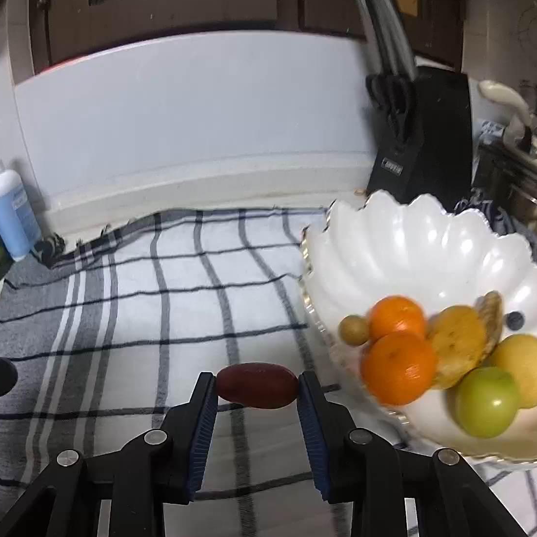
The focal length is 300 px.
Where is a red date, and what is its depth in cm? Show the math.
Location: (258, 385)
Edges: (254, 407), (259, 362)
Apparent size = sqrt((259 - 254)**2 + (407 - 362)**2) = 45 px
Actual size ~ 1.9 cm
Depth = focal length * actual size / apparent size = 300 * 1.9 / 45 = 12.7 cm
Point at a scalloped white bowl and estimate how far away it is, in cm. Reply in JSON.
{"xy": [424, 253], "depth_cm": 28.4}
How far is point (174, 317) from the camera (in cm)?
25.9
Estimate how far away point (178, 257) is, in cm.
32.3
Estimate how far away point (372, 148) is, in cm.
41.9
